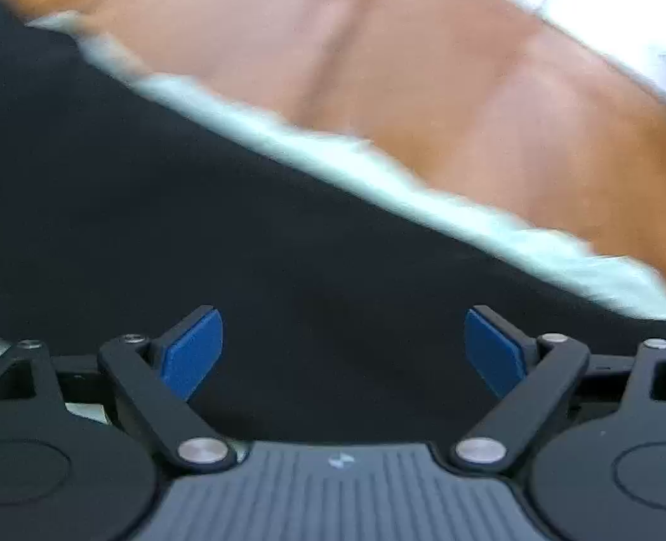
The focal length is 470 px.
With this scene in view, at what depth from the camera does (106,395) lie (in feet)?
0.291

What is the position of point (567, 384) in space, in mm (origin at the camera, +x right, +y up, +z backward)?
(43, -22, -79)

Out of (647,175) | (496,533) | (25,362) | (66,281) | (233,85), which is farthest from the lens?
(647,175)

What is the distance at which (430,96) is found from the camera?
2.130ft

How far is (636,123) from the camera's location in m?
0.895

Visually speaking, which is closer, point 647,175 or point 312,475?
point 312,475

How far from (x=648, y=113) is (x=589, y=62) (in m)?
0.209

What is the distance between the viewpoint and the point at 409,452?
6.4cm

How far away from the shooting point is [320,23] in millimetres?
667

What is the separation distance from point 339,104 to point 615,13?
102.2cm

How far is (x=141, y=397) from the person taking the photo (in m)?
0.078

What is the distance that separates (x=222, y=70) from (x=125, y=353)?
0.535m

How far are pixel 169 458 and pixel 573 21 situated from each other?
1.433 metres

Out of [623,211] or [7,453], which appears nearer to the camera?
[7,453]

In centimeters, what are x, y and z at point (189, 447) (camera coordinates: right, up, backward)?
(-2.1, -2.7, -6.5)

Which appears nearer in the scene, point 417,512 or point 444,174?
point 417,512

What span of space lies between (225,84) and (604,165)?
0.624m

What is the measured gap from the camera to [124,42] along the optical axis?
1.709 feet

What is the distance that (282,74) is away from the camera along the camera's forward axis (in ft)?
1.886

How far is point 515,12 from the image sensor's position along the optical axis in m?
1.004

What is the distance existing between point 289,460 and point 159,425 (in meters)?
0.023

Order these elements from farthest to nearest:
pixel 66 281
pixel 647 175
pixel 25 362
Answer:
pixel 647 175, pixel 66 281, pixel 25 362

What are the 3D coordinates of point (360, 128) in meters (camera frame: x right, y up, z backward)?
(0.034, 0.176, -0.570)
